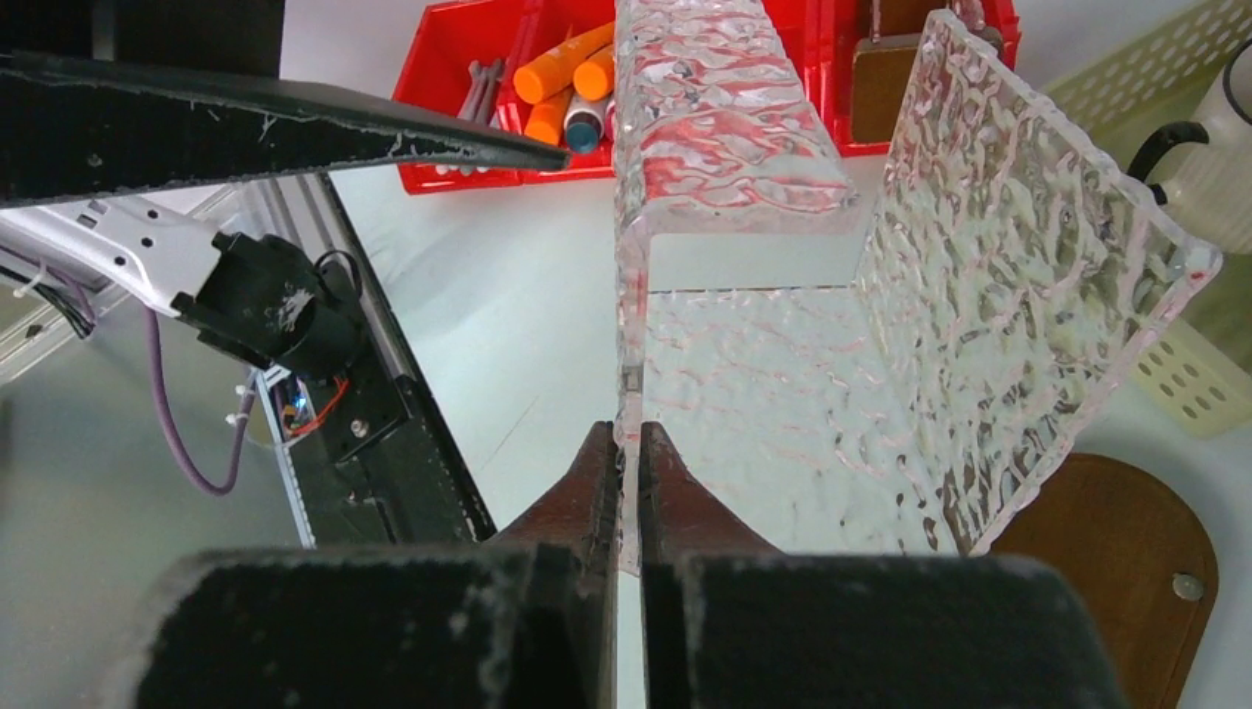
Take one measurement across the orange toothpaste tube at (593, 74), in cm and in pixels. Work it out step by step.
Real size: about 3.3 cm
Endpoints: (592, 101), (594, 54)
Apparent size = sqrt((594 - 592)^2 + (101 - 54)^2) = 47 px
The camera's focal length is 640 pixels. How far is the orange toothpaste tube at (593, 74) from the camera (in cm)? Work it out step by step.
Depth = focal length * real size / apparent size = 640 * 3.3 / 47 = 44.9 cm
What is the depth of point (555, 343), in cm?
49.9
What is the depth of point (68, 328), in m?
0.696
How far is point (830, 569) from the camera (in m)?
0.034
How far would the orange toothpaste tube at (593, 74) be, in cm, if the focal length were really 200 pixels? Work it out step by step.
Depth = focal length * real size / apparent size = 200 * 3.3 / 47 = 14.0 cm
